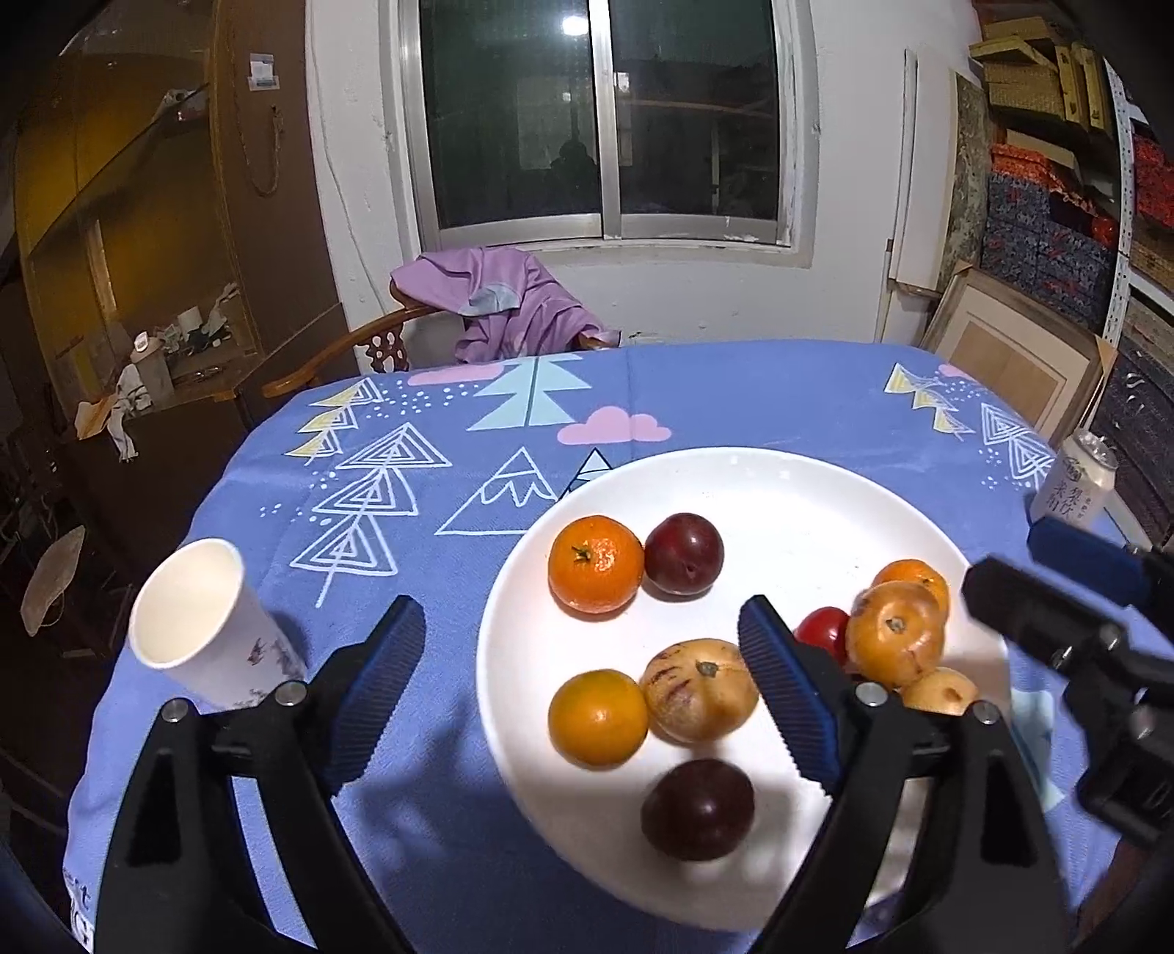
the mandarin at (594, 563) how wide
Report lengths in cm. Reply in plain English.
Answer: The width across the mandarin at (594, 563) works out to 4.5 cm.
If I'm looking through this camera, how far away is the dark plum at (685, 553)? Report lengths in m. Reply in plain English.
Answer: From the viewpoint of this photo, the dark plum at (685, 553) is 0.205 m away.
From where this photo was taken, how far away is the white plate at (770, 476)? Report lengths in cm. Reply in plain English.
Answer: From the lens, the white plate at (770, 476) is about 26.2 cm away.
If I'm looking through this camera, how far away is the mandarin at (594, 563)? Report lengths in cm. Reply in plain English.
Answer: From the lens, the mandarin at (594, 563) is about 19.7 cm away.
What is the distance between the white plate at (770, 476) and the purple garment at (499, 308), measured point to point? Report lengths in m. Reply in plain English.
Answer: As the crow flies, the white plate at (770, 476) to the purple garment at (499, 308) is 0.771 m.
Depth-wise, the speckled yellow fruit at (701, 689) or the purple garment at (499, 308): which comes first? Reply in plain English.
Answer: In the comparison between the speckled yellow fruit at (701, 689) and the purple garment at (499, 308), the closer to the camera is the speckled yellow fruit.
